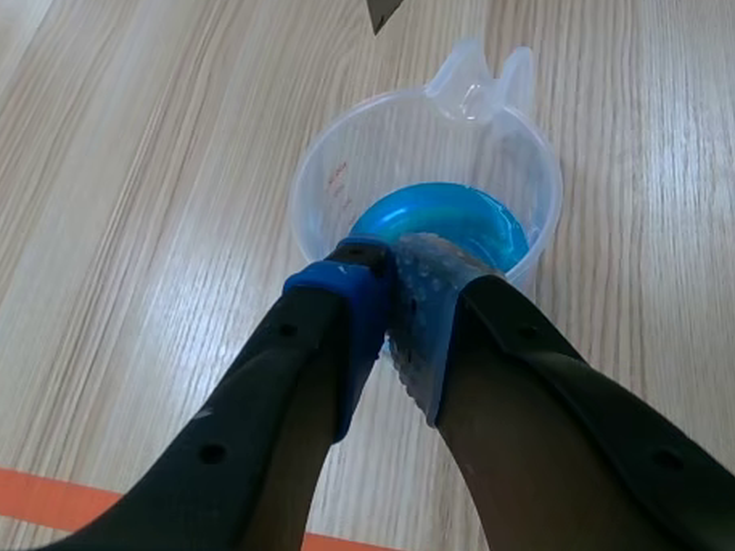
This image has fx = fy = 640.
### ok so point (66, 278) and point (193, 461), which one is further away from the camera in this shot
point (66, 278)

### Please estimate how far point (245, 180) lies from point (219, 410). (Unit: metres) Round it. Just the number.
0.29

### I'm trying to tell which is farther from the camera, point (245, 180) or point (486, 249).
point (245, 180)

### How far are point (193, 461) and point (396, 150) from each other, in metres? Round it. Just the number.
0.21

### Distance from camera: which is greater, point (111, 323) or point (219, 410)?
point (111, 323)

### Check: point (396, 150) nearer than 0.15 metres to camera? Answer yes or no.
no

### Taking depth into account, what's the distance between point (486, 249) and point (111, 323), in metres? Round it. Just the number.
0.19

